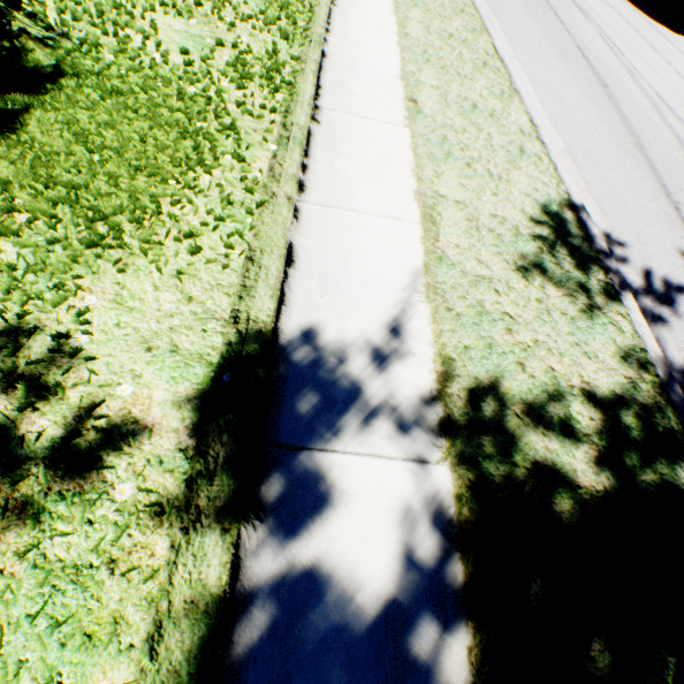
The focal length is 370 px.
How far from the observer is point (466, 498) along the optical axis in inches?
85.8

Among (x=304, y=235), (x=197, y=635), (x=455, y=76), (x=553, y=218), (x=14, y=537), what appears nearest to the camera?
(x=197, y=635)

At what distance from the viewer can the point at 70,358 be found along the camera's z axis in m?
2.25

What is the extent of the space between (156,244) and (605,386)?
143 inches

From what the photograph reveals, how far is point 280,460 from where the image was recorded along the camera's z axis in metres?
2.09

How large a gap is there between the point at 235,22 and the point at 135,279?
191 inches

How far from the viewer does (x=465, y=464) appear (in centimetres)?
229

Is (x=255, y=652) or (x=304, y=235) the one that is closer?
(x=255, y=652)

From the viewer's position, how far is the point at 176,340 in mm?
2467

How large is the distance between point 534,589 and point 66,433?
268 cm

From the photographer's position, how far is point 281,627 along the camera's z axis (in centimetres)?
170

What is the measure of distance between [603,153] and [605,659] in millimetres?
6226

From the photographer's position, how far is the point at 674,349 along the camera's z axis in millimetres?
3418

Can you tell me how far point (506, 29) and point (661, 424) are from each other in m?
9.19

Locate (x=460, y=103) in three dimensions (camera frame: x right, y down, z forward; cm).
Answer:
(166, -337, 514)

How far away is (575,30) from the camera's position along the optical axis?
9.03 meters

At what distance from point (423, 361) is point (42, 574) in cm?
235

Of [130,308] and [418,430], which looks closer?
[418,430]

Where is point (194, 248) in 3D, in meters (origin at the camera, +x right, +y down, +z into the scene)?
(-1.14, -0.73, 2.83)

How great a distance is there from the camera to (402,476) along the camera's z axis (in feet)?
7.16

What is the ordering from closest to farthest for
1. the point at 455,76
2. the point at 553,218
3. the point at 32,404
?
1. the point at 32,404
2. the point at 553,218
3. the point at 455,76

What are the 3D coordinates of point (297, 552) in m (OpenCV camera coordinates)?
(-0.22, 1.06, 1.87)

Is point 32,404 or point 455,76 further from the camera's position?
point 455,76
